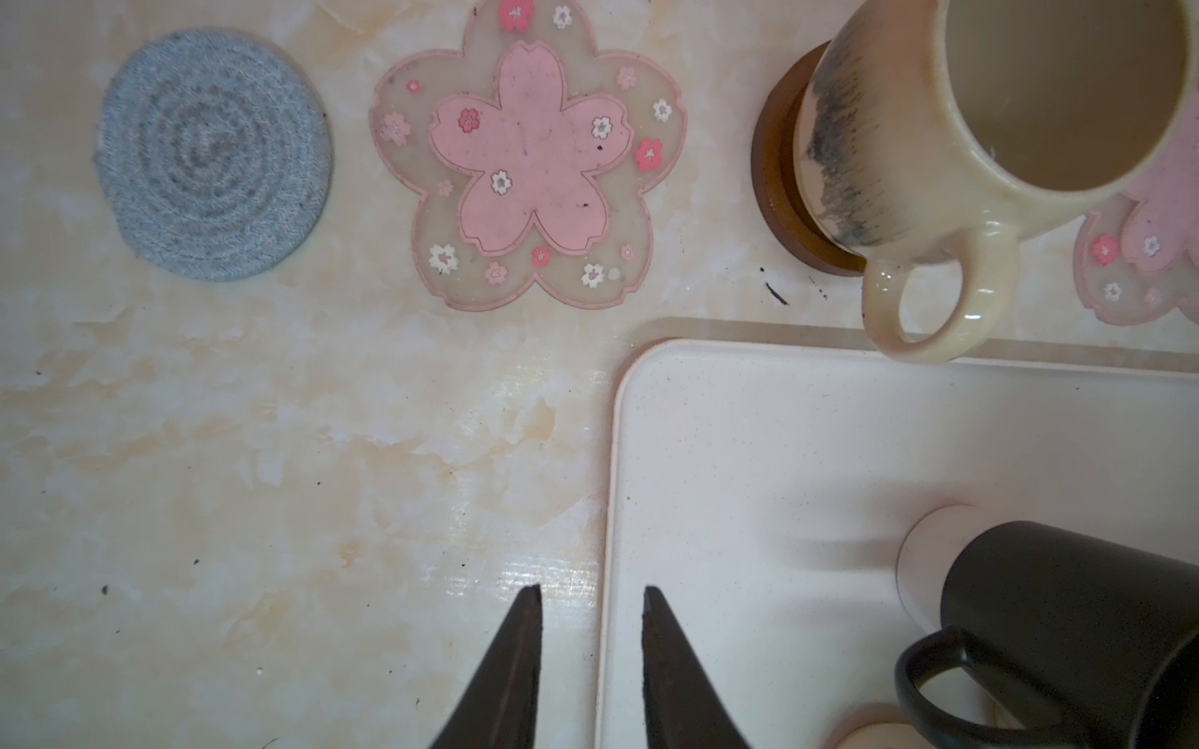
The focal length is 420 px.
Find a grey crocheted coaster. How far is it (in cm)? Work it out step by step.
Location: (214, 162)
Edge pixels: (107, 197), (320, 109)
Size in pixels = √((320 − 107)² + (197 − 109)²) = 230 px
True size ≈ 10.5 cm
Distance from the camera = focal length × true size / size in pixels = 420 × 10.5 / 230 = 19.2 cm
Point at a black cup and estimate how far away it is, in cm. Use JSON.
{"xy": [1068, 612], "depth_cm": 15.0}
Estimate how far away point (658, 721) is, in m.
0.065
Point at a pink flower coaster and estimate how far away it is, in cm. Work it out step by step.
Location: (531, 131)
Edge pixels: (380, 157), (680, 152)
Size in pixels = √((680 − 380)² + (157 − 152)²) = 300 px
True size ≈ 14.9 cm
Distance from the camera = focal length × true size / size in pixels = 420 × 14.9 / 300 = 20.9 cm
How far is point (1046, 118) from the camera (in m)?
0.155
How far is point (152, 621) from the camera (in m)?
0.208
